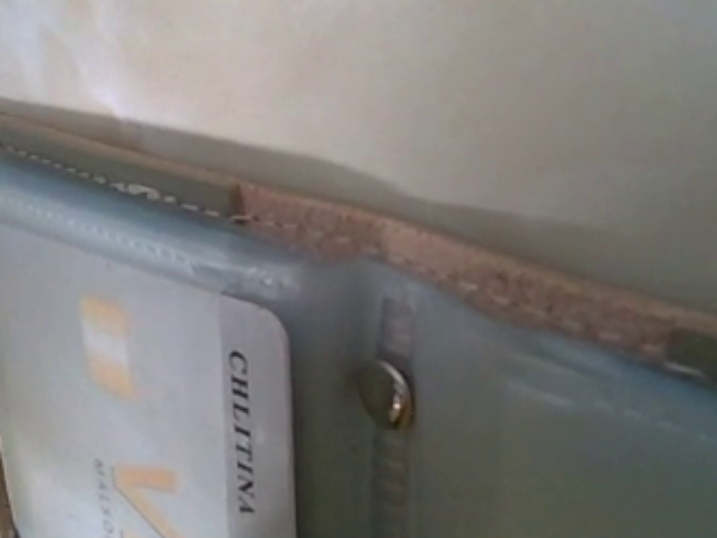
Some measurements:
distance to the surface at (x=111, y=385) minus distance to the surface at (x=443, y=351) (metres): 0.02
depth reading for the surface at (x=258, y=266) (metres): 0.08
the surface at (x=221, y=508) distance from viewpoint (metres): 0.09
